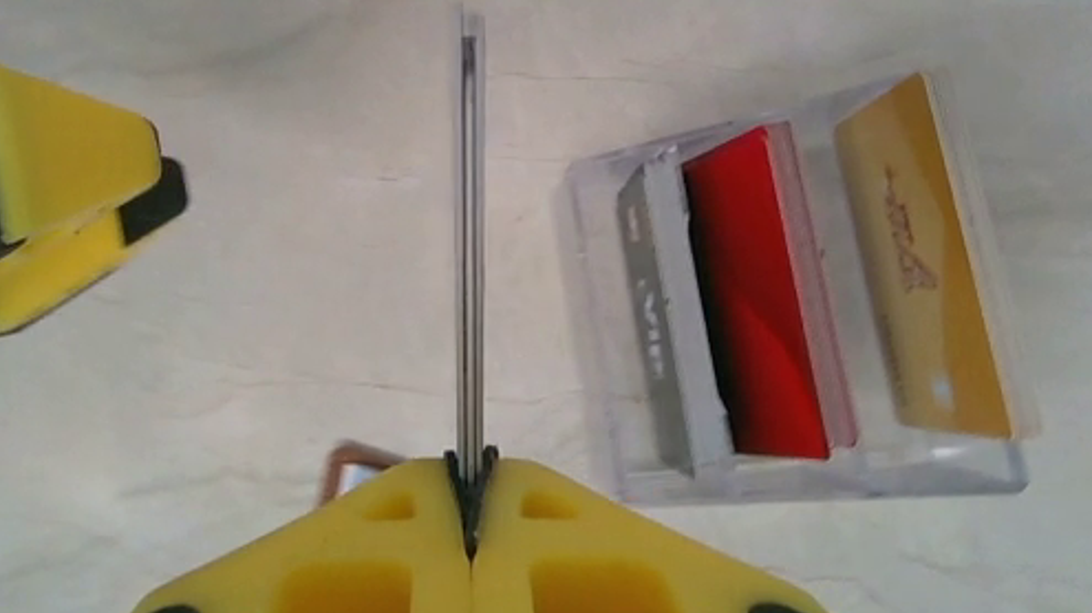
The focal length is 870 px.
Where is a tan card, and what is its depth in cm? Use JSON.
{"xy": [945, 375], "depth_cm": 21.0}
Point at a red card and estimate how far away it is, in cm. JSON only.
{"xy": [735, 199], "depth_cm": 24.4}
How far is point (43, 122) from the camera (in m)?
0.17
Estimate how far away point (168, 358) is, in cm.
37.3
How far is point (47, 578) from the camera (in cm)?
38.2
